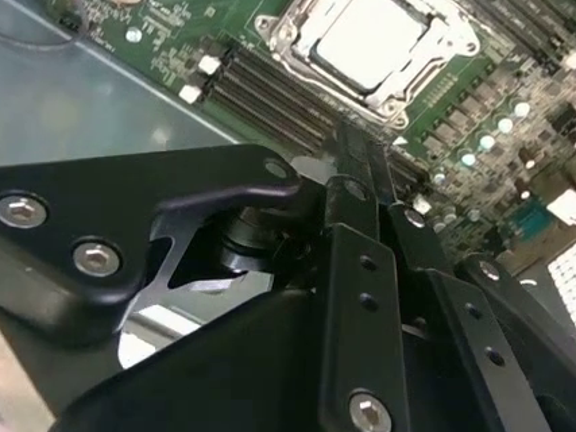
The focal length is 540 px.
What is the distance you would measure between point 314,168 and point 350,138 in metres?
0.023

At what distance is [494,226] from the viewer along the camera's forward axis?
345mm

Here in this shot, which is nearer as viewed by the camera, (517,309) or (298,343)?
(298,343)

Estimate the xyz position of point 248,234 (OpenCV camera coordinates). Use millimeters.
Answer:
(-8, 4, 109)

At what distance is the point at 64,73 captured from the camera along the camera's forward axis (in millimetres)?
261

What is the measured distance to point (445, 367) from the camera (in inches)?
3.31

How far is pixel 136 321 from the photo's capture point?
194 mm

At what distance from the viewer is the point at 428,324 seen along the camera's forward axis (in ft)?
0.307

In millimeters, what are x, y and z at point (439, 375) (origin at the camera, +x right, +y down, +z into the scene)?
(24, 25, 84)

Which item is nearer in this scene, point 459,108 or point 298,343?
point 298,343

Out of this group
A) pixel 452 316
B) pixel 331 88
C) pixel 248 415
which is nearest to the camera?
pixel 248 415

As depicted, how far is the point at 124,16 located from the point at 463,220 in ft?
0.779

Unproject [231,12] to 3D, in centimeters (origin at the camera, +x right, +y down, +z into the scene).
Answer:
(-2.9, -10.6, 27.3)

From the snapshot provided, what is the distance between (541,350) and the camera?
0.098m

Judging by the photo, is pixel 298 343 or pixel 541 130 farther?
pixel 541 130

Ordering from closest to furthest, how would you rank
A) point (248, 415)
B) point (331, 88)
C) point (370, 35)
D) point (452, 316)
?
point (248, 415) < point (452, 316) < point (370, 35) < point (331, 88)

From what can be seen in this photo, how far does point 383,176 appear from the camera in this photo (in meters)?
0.141

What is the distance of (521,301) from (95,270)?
0.273 ft

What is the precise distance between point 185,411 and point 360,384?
2.1cm

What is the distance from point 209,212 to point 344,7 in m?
0.197

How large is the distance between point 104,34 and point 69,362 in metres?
0.254

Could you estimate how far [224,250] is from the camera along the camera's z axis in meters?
0.109

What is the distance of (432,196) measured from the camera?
316 millimetres
